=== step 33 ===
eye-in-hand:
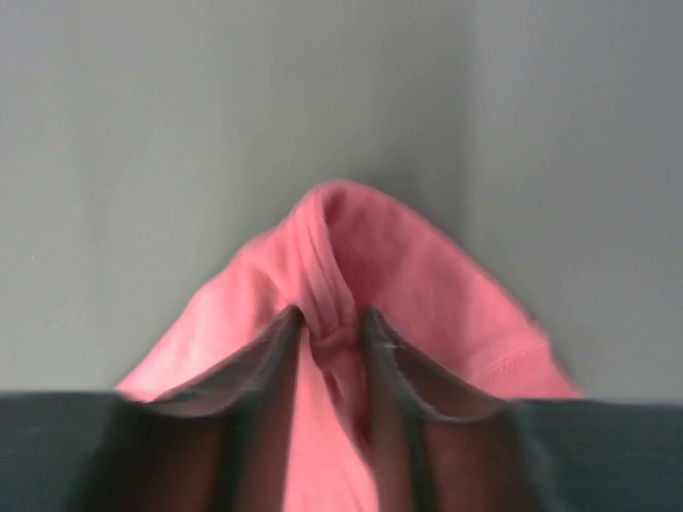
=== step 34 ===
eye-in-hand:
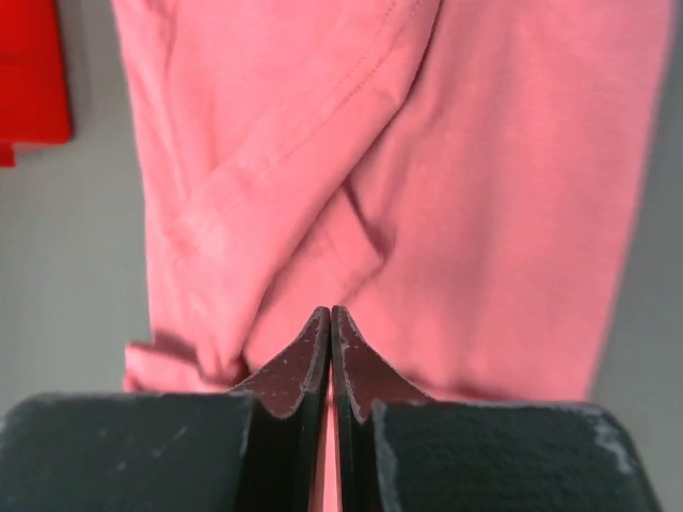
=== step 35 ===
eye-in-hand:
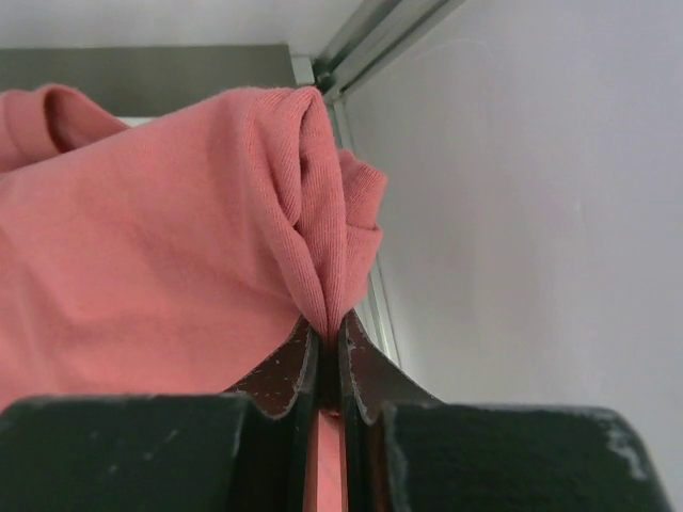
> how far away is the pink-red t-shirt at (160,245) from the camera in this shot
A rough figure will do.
The range from the camera to the pink-red t-shirt at (160,245) is 161 millimeters.
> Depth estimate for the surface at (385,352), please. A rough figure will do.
From the lens, the surface at (385,352) is about 355 millimeters away.
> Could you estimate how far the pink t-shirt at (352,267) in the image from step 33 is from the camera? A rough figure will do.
The pink t-shirt at (352,267) in the image from step 33 has a depth from the camera of 140 millimeters.
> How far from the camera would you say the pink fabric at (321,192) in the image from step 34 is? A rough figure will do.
In camera coordinates, the pink fabric at (321,192) in the image from step 34 has a depth of 171 millimeters.
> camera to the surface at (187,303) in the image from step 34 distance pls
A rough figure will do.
The estimated depth of the surface at (187,303) in the image from step 34 from the camera is 230 millimeters.
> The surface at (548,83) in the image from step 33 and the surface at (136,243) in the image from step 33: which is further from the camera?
Seen from the camera, of the surface at (548,83) in the image from step 33 and the surface at (136,243) in the image from step 33 the further one is the surface at (136,243) in the image from step 33.
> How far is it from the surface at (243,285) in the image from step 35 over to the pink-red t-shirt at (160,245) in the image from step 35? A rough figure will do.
As the crow flies, the surface at (243,285) in the image from step 35 to the pink-red t-shirt at (160,245) in the image from step 35 is 37 millimeters.
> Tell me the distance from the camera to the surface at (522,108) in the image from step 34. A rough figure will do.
The surface at (522,108) in the image from step 34 is at a depth of 152 millimeters.
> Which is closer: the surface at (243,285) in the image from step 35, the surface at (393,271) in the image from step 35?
Between the surface at (243,285) in the image from step 35 and the surface at (393,271) in the image from step 35, the one closer to the camera is the surface at (243,285) in the image from step 35.
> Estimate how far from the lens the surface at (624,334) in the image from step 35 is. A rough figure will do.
In camera coordinates, the surface at (624,334) in the image from step 35 has a depth of 188 millimeters.
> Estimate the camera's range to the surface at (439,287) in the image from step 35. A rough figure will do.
The surface at (439,287) in the image from step 35 is at a depth of 300 millimeters.
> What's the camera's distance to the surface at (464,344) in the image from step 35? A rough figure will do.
The estimated depth of the surface at (464,344) in the image from step 35 from the camera is 289 millimeters.
